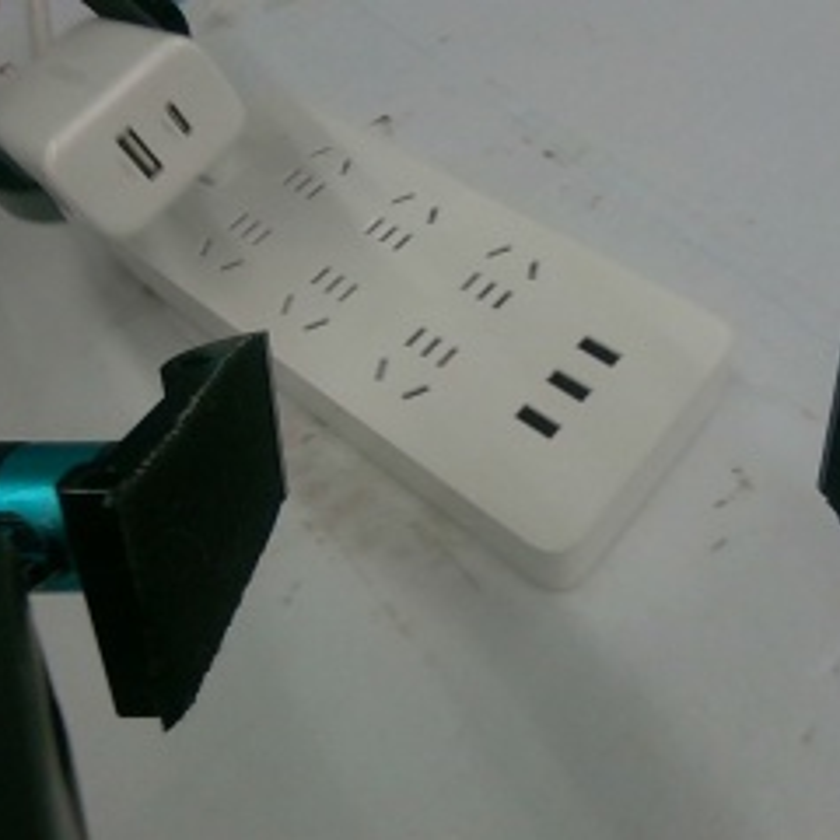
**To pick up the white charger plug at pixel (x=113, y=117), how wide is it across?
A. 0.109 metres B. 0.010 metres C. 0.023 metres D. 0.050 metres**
D.

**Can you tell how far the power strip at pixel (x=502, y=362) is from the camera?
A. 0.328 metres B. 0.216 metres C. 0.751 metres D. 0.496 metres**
B.

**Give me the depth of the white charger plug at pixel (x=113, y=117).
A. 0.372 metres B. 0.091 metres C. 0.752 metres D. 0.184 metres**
D.

